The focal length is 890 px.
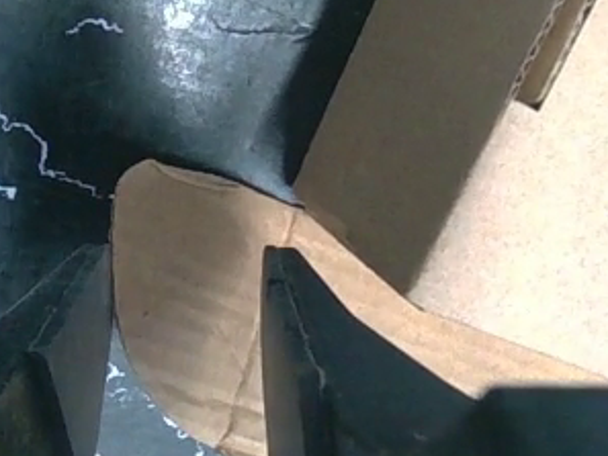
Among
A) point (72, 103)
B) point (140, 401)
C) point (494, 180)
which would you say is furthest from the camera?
point (140, 401)

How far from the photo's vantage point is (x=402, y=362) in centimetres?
9.5

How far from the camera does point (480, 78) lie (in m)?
0.125

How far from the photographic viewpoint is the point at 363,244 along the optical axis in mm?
138

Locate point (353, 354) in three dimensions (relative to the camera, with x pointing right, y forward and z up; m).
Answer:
(0.005, 0.096, -0.013)

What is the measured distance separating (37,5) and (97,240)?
43 mm

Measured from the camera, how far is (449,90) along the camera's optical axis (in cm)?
13.0

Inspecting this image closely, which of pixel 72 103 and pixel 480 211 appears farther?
pixel 72 103

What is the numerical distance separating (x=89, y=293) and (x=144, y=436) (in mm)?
57

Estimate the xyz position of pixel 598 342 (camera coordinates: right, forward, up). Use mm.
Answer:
(43, 135, -16)

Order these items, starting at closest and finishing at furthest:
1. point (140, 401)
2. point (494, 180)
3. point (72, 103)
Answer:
point (494, 180)
point (72, 103)
point (140, 401)

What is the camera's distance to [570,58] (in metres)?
0.119

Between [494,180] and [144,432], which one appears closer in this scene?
[494,180]

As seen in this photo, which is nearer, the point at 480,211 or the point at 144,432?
the point at 480,211

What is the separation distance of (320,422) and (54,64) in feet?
0.300

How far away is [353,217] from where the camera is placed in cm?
14.3

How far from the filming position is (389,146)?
0.140m

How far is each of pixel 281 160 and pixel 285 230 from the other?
1.4 centimetres

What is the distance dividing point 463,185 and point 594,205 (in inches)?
0.84

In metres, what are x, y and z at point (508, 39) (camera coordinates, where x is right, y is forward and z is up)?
(0.027, 0.121, 0.026)

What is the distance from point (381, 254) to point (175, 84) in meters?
0.050

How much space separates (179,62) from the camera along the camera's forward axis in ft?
0.504

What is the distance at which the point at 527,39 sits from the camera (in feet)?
0.387
